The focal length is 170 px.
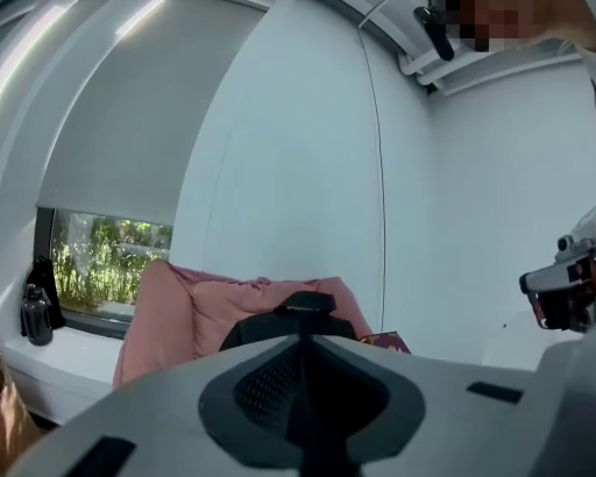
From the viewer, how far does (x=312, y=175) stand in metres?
0.634

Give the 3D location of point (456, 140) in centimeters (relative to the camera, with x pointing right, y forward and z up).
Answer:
(124.0, 98.9, 80.1)

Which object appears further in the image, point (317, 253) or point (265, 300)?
point (317, 253)

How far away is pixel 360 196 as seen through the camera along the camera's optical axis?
2.401 feet

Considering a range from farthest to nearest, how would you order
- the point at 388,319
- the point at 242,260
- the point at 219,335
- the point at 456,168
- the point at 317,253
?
the point at 456,168, the point at 388,319, the point at 317,253, the point at 242,260, the point at 219,335

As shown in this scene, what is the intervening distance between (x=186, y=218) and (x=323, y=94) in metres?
0.747

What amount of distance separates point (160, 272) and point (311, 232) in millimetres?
480

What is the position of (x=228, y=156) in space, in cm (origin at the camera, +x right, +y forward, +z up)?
(-21.6, 50.6, 25.6)

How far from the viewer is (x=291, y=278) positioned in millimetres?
595

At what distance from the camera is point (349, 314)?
1.759 ft

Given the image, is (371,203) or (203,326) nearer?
(203,326)

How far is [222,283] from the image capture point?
45.9 cm

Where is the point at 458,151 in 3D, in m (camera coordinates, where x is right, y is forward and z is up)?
(1.222, 0.985, 0.691)

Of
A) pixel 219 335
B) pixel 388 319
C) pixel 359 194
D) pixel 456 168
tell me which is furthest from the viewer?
pixel 456 168

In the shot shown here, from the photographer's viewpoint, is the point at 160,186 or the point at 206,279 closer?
the point at 206,279

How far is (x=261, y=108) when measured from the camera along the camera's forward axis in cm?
54.8

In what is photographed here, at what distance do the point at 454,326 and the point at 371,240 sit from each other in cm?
94.3

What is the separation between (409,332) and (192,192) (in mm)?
1338

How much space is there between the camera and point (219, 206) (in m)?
0.498

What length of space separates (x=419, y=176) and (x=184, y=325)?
136.7 centimetres

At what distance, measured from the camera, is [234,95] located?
493mm

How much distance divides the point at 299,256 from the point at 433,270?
3.536ft

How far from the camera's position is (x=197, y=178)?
455 millimetres
